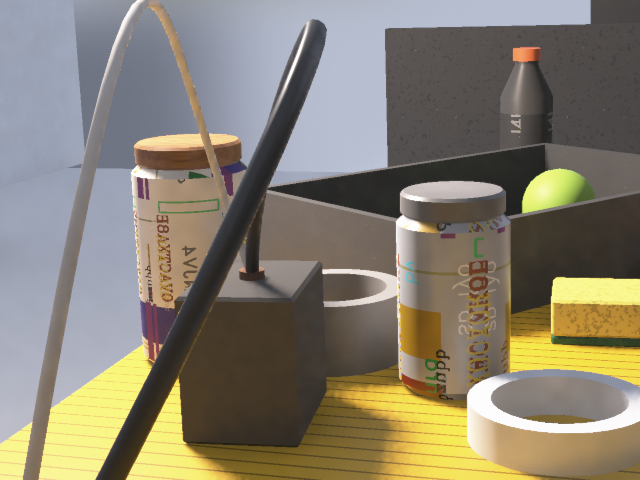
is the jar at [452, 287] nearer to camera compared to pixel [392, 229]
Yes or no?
Yes.
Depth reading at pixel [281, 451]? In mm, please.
Roughly 664 millimetres.
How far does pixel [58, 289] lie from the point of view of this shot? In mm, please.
Roughly 360 millimetres.
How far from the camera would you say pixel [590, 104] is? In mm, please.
Roughly 1529 millimetres.
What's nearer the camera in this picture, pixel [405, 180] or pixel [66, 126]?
Pixel [405, 180].
